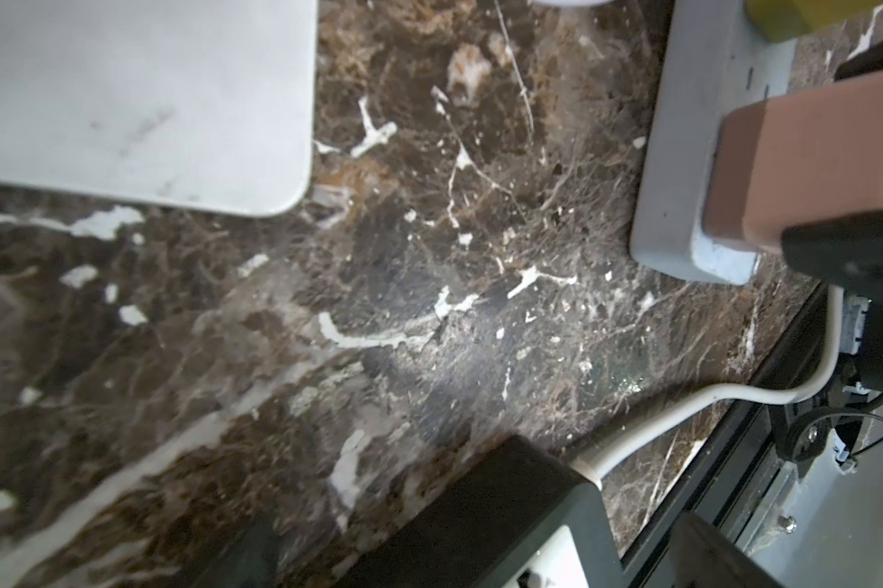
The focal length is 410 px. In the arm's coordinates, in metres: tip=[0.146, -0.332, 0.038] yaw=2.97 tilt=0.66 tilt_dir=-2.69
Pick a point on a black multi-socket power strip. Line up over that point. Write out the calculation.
Black multi-socket power strip: pixel (457, 560)
Going straight down, the gripper lands at: (415, 481)
Offset right in the image ≈ 0.002 m
Offset up in the image ≈ -0.012 m
Image right, in the arm's axes = (cos(yaw), sin(yaw)) = (cos(2.97), sin(2.97)) = (-0.985, 0.171)
Image up, in the arm's axes = (-sin(yaw), cos(yaw)) = (-0.171, -0.985)
Move = offset right * image right + offset up * image up = 0.002 * (-0.985, 0.171) + (-0.012) * (-0.171, -0.985) = (0.000, 0.012) m
New position = tip + move = (0.146, -0.332) + (0.000, 0.012) = (0.146, -0.320) m
Distance to move = sqrt(0.000^2 + 0.012^2) = 0.012 m
Lined up to begin with (within 0.02 m)? 0.012 < 0.02, so yes
